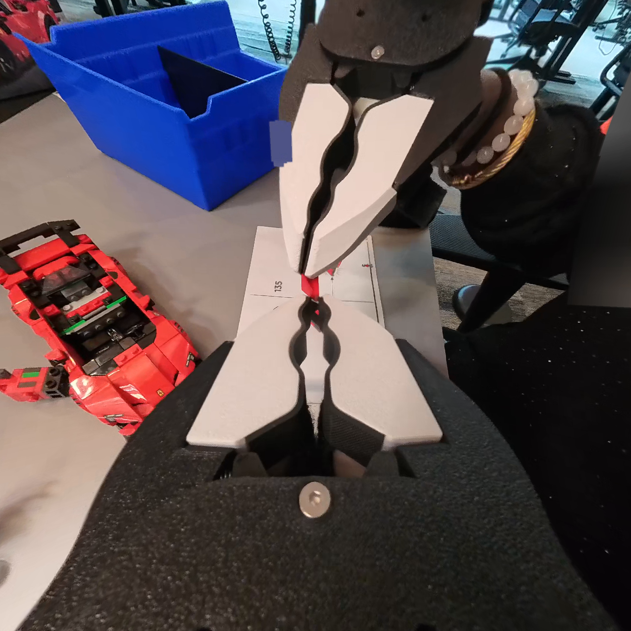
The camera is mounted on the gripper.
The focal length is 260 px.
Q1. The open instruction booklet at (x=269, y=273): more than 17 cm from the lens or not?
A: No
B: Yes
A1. B

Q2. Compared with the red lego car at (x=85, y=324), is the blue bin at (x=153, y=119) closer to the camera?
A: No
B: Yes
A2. A

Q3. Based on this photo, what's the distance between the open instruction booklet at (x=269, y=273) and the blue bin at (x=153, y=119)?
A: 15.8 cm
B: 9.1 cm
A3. A

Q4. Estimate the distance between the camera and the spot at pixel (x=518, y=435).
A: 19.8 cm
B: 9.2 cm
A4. A

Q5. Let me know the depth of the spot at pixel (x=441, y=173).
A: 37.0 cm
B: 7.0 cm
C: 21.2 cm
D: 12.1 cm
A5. C

